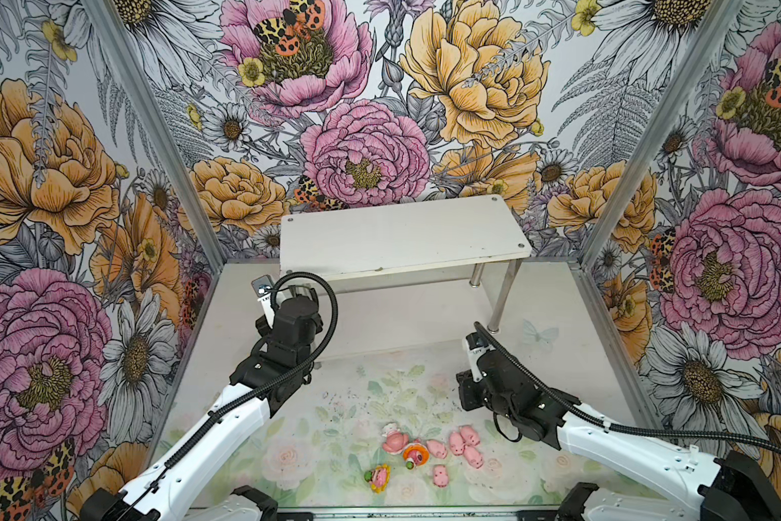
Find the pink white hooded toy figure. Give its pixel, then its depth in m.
(395, 442), 0.840 m
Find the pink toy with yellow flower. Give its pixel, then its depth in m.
(378, 478), 0.773 m
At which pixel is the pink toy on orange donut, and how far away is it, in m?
(414, 455), 0.814 m
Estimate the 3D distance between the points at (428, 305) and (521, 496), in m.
0.479
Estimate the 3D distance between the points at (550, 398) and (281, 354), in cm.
42.5
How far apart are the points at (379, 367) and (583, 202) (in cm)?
75.8
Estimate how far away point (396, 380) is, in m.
0.969
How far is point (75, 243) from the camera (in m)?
0.686
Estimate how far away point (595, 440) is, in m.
0.531
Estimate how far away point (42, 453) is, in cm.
62.8
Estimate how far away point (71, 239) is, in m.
0.679
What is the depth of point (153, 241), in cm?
92.0
